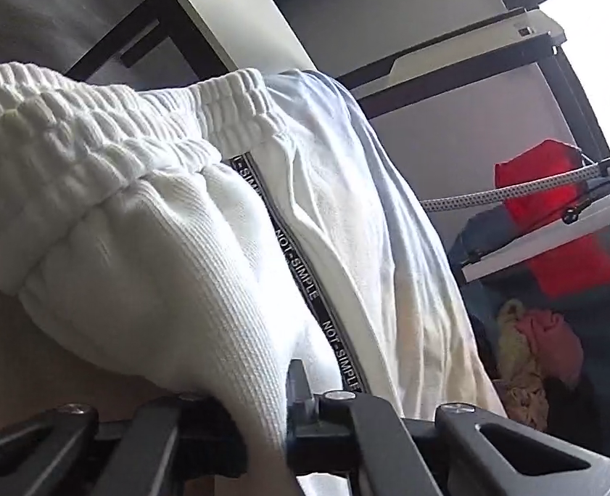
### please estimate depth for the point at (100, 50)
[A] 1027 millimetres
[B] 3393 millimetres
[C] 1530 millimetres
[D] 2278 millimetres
A

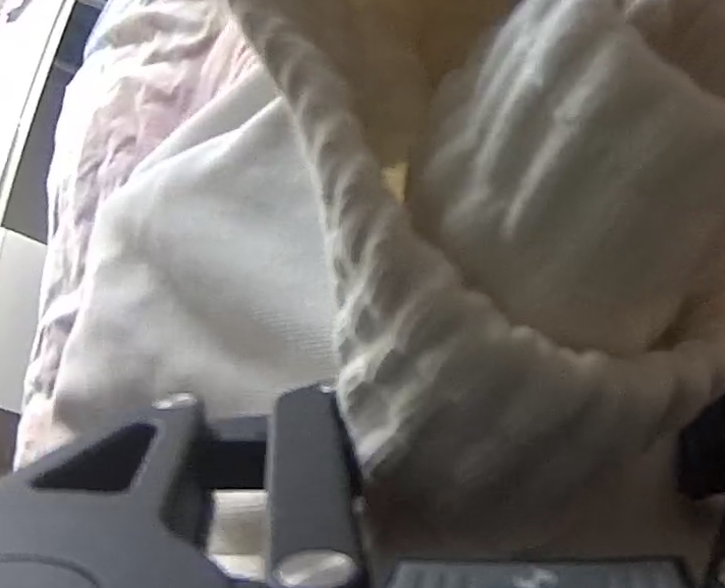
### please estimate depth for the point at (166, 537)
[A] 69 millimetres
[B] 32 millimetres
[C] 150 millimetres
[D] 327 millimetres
A

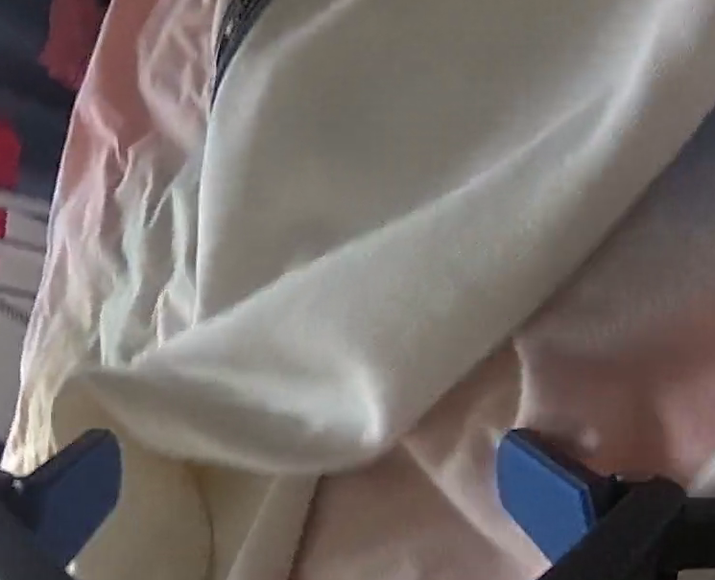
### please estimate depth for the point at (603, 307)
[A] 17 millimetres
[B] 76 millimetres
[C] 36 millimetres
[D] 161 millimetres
D

